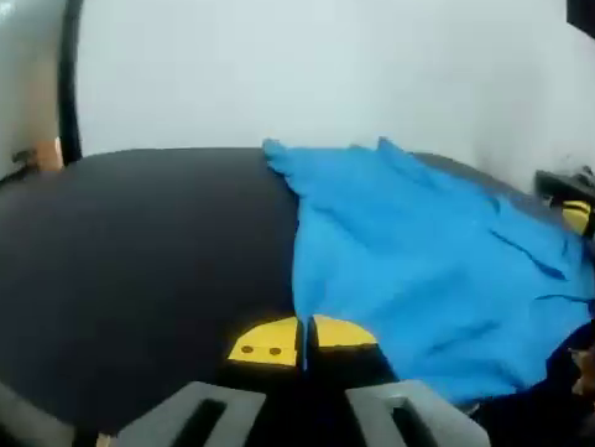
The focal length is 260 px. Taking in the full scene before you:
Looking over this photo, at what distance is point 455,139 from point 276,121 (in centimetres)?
63.0

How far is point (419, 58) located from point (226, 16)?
1.918 feet

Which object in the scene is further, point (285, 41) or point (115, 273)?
point (285, 41)

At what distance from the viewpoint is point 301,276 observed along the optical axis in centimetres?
20.9

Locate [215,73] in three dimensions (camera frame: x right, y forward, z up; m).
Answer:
(-0.219, 0.587, 0.392)

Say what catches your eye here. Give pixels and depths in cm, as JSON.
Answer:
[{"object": "plain white wall", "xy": [319, 27], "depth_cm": 56.2}]

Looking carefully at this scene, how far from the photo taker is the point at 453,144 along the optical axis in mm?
779

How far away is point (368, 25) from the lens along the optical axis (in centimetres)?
56.6

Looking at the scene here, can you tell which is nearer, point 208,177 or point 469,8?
point 208,177

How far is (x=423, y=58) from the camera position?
626mm

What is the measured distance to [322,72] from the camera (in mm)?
625

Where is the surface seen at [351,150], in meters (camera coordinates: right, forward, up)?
(0.144, 0.663, 0.192)

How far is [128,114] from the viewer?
59.2 centimetres

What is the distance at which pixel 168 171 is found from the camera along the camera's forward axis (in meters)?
0.455

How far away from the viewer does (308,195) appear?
13.92 inches

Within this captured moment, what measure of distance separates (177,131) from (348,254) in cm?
62.9

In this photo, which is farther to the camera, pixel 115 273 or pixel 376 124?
pixel 376 124

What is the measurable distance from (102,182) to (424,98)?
0.892 m
